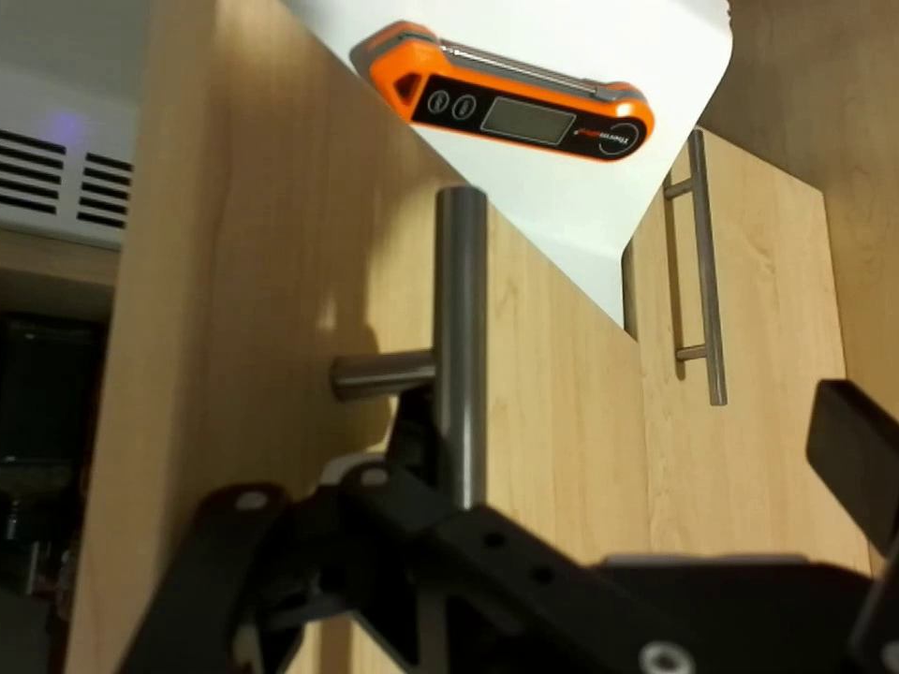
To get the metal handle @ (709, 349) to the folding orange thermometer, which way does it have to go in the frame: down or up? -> up
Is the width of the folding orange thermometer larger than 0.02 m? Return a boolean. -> true
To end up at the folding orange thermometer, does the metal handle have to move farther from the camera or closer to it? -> closer
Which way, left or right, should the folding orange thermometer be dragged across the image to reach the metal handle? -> right
